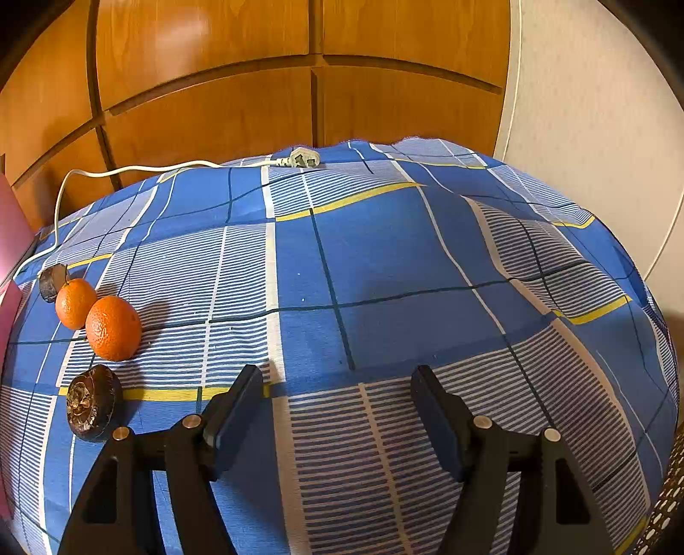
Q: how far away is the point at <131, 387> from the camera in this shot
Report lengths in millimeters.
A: 109 mm
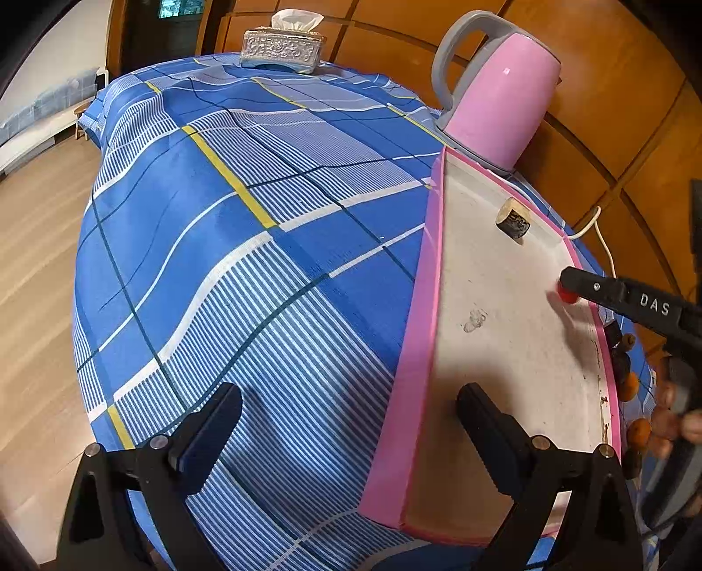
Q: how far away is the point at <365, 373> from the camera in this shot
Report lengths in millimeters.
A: 113 mm
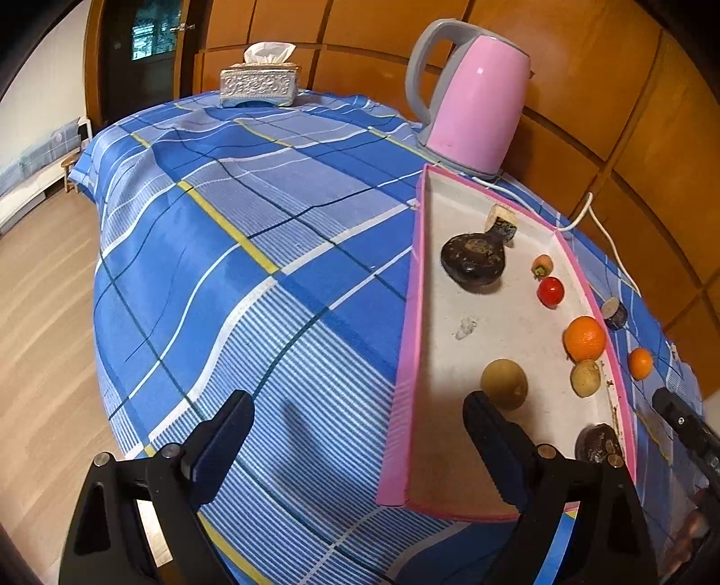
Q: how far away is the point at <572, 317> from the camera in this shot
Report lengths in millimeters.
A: 210 mm
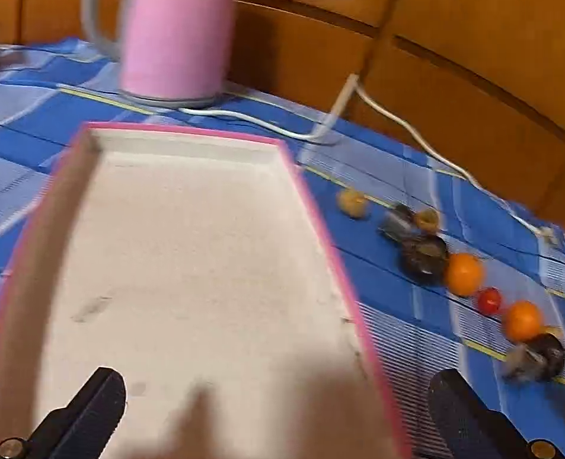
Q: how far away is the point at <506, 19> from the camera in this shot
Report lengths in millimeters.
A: 410 mm
